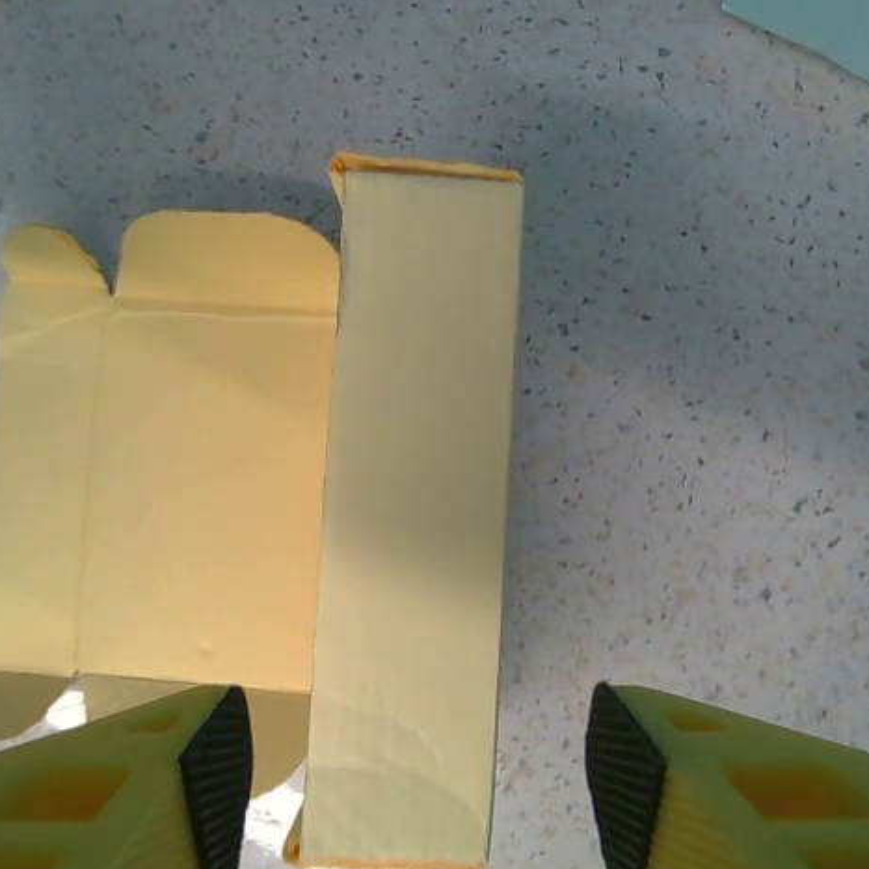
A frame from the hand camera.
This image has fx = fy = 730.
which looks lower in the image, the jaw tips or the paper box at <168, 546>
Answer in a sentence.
In the image, the jaw tips appear lower than the paper box at <168, 546>.
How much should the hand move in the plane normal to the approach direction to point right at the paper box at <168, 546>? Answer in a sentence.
The alignment correction needed for the paper box at <168, 546> in the tool frame is 3.5 inches left and 3.0 inches down.
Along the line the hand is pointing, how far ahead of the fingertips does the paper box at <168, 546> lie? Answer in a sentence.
Projected onto the approach axis, the distance from the fingertips to the paper box at <168, 546> comes to 6.0 inches.
